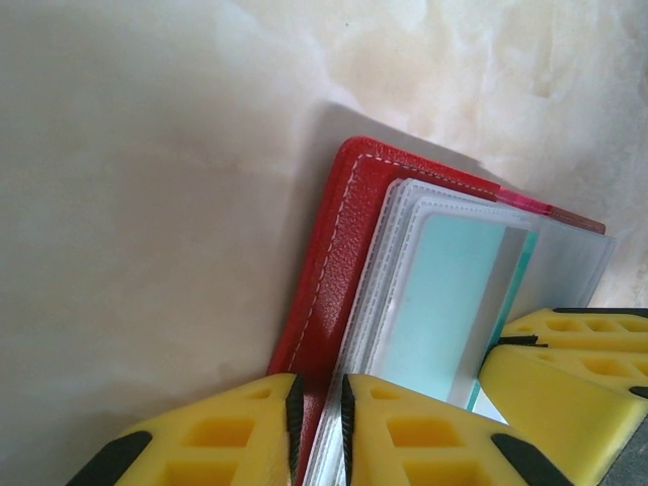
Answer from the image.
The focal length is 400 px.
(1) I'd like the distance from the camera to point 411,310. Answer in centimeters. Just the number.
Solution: 9.6
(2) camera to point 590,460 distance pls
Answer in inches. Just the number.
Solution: 3.9
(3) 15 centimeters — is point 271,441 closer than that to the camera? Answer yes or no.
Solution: Yes
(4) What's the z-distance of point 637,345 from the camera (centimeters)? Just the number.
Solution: 12.1
